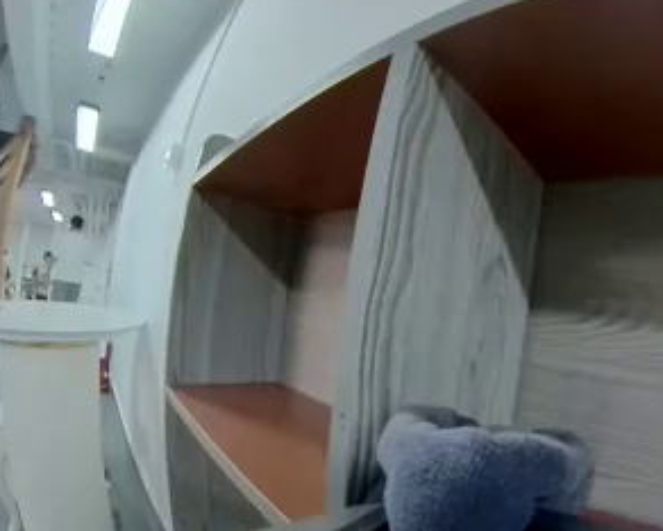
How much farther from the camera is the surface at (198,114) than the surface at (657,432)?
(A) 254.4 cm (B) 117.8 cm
B
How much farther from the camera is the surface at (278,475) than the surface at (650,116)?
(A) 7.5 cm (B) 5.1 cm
A
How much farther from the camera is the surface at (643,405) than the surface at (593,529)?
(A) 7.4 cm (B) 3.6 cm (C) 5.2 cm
A
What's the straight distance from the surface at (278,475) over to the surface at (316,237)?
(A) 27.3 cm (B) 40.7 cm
A
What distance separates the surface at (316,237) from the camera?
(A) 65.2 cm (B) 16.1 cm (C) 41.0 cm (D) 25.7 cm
C
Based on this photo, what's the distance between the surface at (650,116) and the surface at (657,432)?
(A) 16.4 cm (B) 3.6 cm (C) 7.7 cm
A
